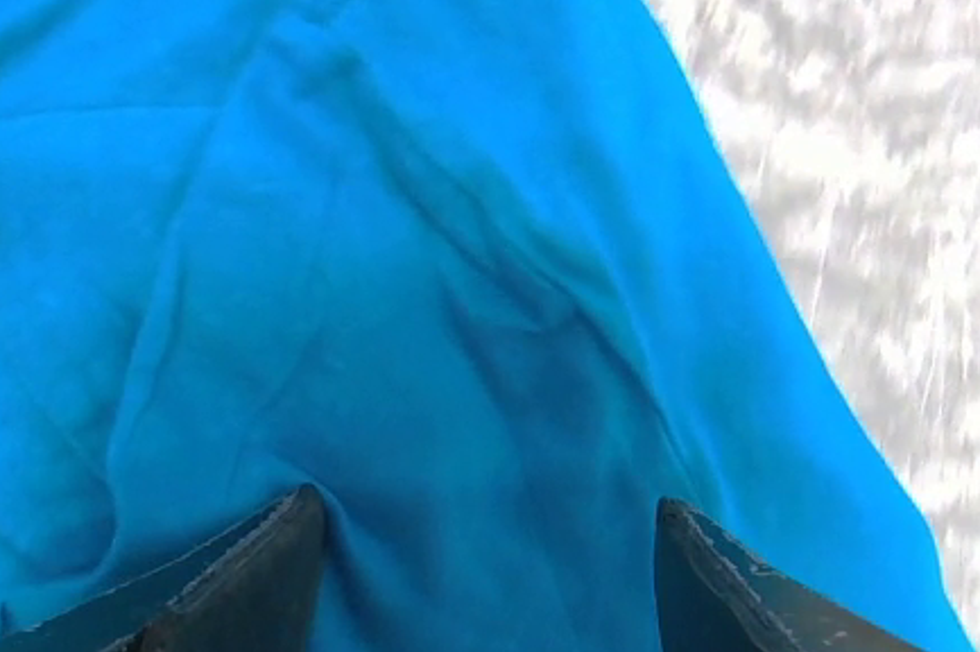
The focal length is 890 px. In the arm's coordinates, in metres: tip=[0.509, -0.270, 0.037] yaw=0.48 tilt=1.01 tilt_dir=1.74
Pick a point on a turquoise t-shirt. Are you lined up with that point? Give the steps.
Turquoise t-shirt: at (234, 182)
Going straight down, the gripper lands at: (458, 509)
Gap right in the image ≈ -0.040 m
Gap up in the image ≈ 0.055 m
Image right, in the arm's axes = (cos(yaw), sin(yaw)) = (cos(0.48), sin(0.48)) = (0.887, 0.462)
Image up, in the arm's axes = (-sin(yaw), cos(yaw)) = (-0.462, 0.887)
Move = gap right * image right + gap up * image up = -0.040 * (0.887, 0.462) + 0.055 * (-0.462, 0.887) = (-0.061, 0.030) m
Target = tip + move = (0.509, -0.270) + (-0.061, 0.030) = (0.448, -0.240) m
Distance to move = sqrt((-0.061)^2 + 0.030^2) = 0.068 m
Lined up (within 0.02 m)? 0.068 >= 0.02, so no
